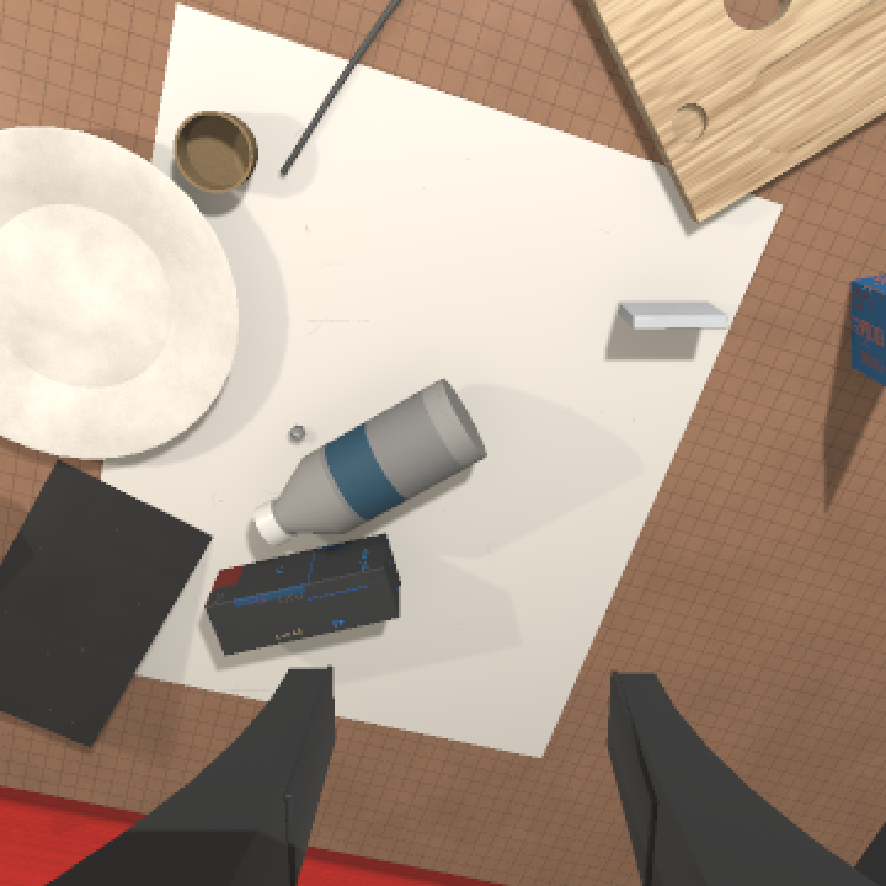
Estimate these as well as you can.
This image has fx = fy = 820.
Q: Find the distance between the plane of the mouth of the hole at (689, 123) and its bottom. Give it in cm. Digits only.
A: 0.5
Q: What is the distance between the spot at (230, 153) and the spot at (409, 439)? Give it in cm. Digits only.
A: 19.9
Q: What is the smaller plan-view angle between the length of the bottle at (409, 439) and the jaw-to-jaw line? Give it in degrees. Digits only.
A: 30
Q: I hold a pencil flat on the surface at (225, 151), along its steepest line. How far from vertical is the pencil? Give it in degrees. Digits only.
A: 90
